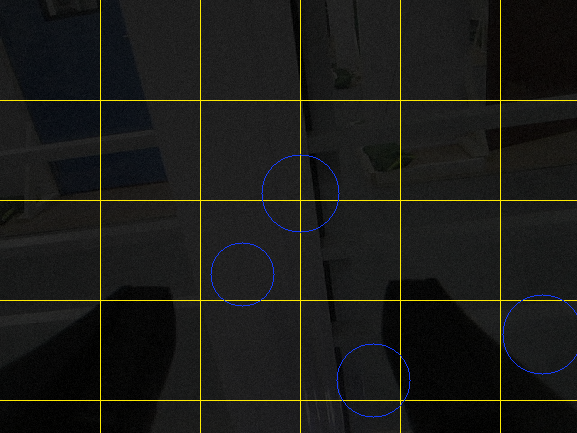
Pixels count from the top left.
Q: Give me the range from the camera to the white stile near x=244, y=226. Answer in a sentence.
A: The camera sees the white stile near x=244, y=226 at a depth of 259 mm.
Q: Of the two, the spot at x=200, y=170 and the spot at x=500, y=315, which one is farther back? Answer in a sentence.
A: Depth comparison of the spot at x=200, y=170 and the spot at x=500, y=315: the farther is the spot at x=500, y=315.
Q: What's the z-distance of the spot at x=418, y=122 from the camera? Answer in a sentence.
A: Looking through the camera, the spot at x=418, y=122 is about 260 mm away.
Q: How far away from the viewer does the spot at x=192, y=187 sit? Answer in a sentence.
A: Seen from the camera, the spot at x=192, y=187 lies at a depth of 251 mm.
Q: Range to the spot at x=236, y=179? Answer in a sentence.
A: The distance from the camera to the spot at x=236, y=179 is 248 mm.
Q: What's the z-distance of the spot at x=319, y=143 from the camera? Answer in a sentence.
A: The depth at the spot at x=319, y=143 is 275 mm.
